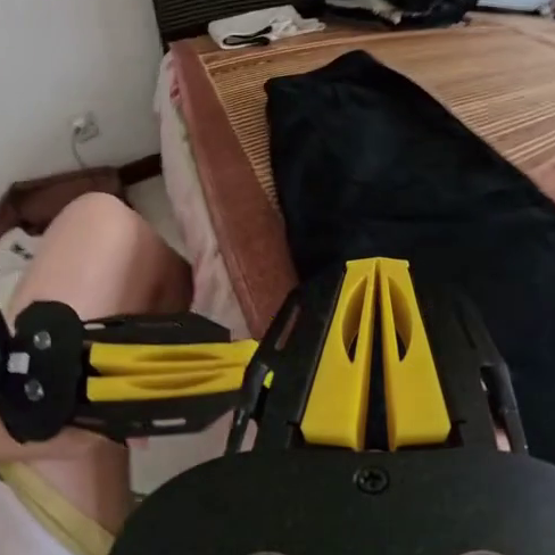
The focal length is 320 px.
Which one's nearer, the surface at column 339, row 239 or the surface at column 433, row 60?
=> the surface at column 339, row 239
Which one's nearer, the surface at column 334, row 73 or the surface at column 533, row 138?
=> the surface at column 533, row 138
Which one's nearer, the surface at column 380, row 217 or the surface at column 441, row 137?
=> the surface at column 380, row 217
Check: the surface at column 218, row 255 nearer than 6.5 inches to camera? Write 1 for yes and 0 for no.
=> 0
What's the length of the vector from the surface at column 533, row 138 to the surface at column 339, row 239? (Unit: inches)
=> approximately 18.5 inches
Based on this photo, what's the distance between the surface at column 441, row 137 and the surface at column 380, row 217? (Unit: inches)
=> approximately 8.4 inches
